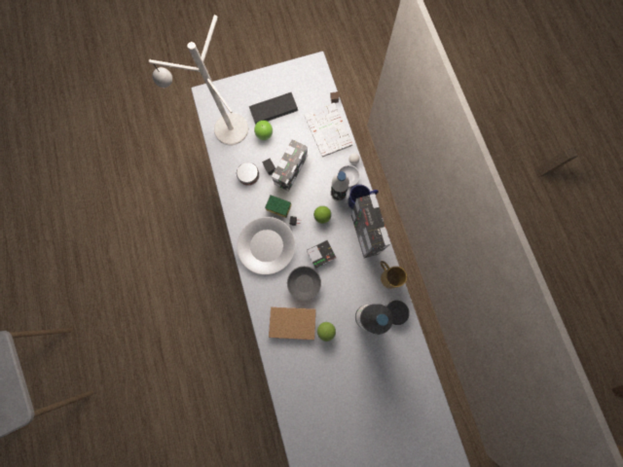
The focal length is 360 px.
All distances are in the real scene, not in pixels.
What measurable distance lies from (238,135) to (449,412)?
1.261 metres

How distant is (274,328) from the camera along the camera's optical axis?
126.1 centimetres

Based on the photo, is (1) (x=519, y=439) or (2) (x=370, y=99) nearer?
(1) (x=519, y=439)

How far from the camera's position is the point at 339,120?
1.428m

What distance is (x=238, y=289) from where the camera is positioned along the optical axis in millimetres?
2130

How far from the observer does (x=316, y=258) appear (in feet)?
4.282

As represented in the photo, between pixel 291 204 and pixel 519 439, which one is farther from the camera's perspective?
pixel 519 439

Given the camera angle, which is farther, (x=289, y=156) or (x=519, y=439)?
(x=519, y=439)

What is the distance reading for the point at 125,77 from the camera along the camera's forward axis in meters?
2.434

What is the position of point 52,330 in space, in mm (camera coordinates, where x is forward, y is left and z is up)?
(1941, 1396, -521)

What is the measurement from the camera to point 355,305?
1296 millimetres

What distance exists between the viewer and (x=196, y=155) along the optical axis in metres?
2.309

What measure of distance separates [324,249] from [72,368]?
1.745 m

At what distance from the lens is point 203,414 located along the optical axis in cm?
199.2

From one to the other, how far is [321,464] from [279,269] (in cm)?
66.0

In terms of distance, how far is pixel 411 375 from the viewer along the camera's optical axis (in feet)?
4.084

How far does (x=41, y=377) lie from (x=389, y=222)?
2204 mm

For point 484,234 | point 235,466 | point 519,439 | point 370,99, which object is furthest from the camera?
point 370,99

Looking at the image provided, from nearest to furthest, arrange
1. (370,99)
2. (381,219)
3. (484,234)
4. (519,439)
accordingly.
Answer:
(381,219) < (484,234) < (519,439) < (370,99)

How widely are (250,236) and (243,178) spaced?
0.224m

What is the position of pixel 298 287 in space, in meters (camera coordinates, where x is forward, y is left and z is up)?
(1.309, 0.048, -0.196)

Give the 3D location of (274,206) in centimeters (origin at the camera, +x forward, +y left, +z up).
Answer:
(133.6, 13.9, 9.9)

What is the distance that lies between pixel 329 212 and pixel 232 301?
107.4 centimetres
